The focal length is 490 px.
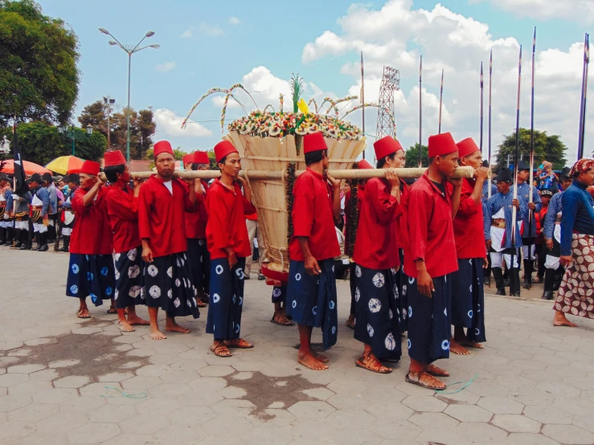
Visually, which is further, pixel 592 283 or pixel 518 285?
pixel 518 285

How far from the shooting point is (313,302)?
14.2ft

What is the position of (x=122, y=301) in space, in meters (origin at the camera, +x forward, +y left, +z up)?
(5.52, 1.97, -0.89)

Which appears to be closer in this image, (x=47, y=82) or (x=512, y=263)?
(x=512, y=263)

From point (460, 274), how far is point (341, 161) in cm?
158

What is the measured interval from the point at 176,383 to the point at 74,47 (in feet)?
114

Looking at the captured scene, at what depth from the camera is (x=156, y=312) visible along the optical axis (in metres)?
5.31

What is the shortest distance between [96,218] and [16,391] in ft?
8.20

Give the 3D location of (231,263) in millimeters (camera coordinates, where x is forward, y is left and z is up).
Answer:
(4633, 617, -385)

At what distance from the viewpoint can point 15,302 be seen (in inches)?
267

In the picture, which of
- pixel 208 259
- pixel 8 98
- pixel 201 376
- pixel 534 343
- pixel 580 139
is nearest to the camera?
pixel 201 376

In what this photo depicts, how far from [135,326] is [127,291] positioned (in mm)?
430

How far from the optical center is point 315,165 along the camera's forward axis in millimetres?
4254

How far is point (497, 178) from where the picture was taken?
768 centimetres

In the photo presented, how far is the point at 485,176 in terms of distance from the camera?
417 centimetres

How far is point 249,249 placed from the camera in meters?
4.79

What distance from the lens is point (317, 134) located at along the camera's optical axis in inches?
166

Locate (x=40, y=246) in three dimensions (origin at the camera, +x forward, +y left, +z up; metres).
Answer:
(13.04, 6.84, -0.65)

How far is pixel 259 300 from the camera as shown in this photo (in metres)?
7.03

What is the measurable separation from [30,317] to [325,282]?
392cm

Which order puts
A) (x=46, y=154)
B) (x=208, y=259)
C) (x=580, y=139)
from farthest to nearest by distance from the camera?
(x=46, y=154) > (x=580, y=139) > (x=208, y=259)

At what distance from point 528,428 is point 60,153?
3633cm
